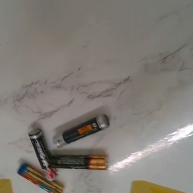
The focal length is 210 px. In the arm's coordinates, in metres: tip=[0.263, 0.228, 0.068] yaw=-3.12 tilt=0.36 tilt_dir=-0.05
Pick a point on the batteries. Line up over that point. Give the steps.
Batteries: at (78, 162)
Going straight down, the gripper lands at: (102, 132)
Offset right in the picture ≈ -0.014 m
Offset up in the picture ≈ -0.024 m
Picture right, in the arm's axes = (cos(yaw), sin(yaw)) = (cos(-3.12), sin(-3.12)) = (-1.000, -0.022)
Picture up, in the arm's axes = (-sin(yaw), cos(yaw)) = (0.022, -1.000)
Move = offset right × picture right + offset up × picture up = -0.014 × (-1.000, -0.022) + (-0.024) × (0.022, -1.000) = (0.013, 0.024) m
Target = tip + move = (0.263, 0.228) + (0.013, 0.024) = (0.276, 0.252) m
Distance to move = √(0.013² + 0.024²) = 0.027 m
Lined up to begin with (within 0.02 m)? 0.027 ≥ 0.02, so no
